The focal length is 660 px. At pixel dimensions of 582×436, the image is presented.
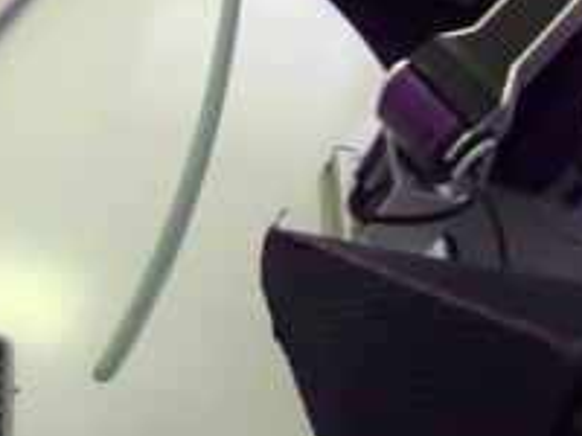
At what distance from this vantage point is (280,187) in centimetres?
53.7

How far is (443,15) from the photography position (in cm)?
238.3

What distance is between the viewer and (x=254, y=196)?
520 mm

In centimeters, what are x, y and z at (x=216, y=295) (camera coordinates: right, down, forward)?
(-4.9, 5.3, 44.9)

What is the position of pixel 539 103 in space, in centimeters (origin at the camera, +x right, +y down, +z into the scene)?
(70.3, -27.3, 173.0)

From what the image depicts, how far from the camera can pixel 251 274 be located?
1.541ft

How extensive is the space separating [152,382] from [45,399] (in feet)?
0.217

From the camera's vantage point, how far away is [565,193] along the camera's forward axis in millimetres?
2027

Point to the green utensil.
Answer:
(210, 106)

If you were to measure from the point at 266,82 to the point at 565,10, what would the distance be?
293 mm

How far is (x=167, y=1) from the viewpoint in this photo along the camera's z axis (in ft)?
2.130

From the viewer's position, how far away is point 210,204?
49.6 centimetres

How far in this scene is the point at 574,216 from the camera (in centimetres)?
198.2

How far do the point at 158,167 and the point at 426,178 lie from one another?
203 mm

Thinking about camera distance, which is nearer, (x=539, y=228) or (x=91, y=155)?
(x=91, y=155)

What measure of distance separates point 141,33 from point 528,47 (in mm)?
360

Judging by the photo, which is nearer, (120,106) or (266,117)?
(120,106)

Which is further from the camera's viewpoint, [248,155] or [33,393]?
[248,155]
